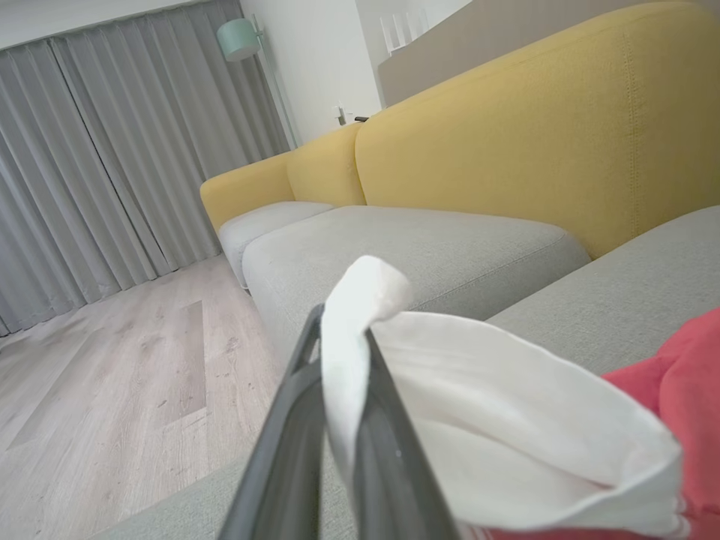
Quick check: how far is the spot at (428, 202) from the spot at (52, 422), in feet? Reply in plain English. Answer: Around 5.0 feet, point to point.
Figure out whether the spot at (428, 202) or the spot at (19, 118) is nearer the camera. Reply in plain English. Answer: The spot at (428, 202) is the nearer one.
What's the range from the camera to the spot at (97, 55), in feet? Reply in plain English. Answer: Close to 9.0 feet.
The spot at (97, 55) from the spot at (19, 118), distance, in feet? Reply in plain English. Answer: Approximately 2.6 feet.
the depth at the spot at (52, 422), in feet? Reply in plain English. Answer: About 3.9 feet from the camera.
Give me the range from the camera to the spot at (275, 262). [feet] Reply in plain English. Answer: Somewhere near 3.2 feet.
